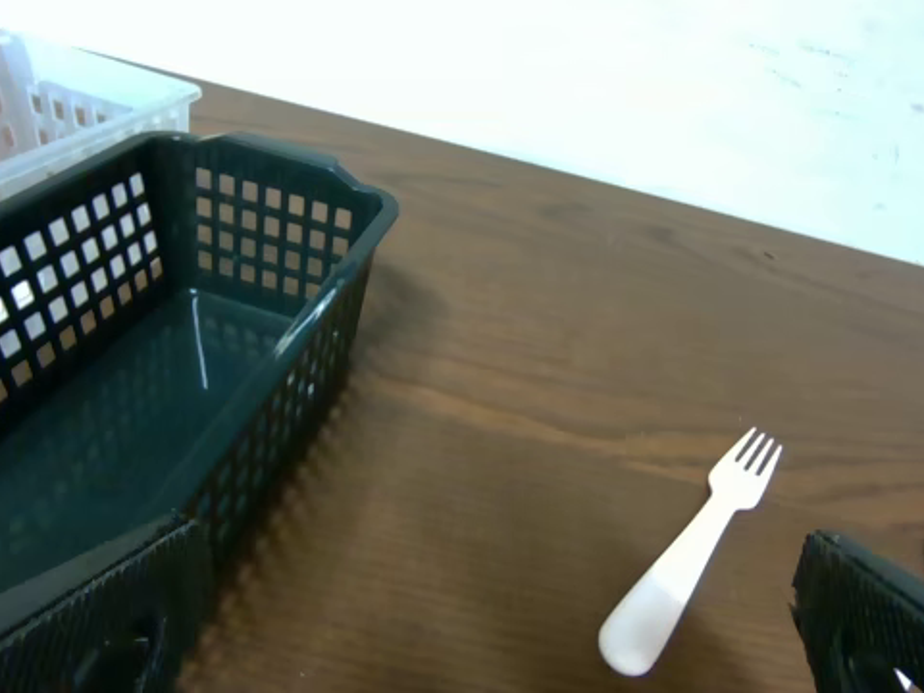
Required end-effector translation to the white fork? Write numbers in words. fifty-four millimetres to the right / one hundred twenty-nine millimetres down / one hundred two millimetres forward
